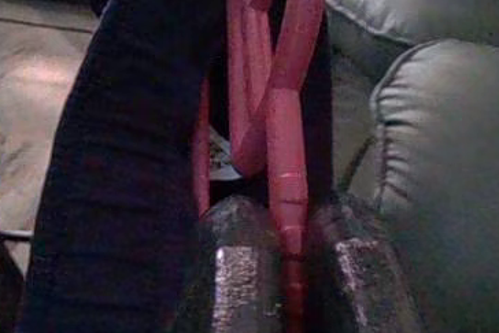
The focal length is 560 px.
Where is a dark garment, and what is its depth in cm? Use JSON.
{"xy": [113, 248], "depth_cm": 12.8}
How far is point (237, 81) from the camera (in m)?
0.131
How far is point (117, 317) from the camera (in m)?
0.120
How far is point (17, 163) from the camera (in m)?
1.046
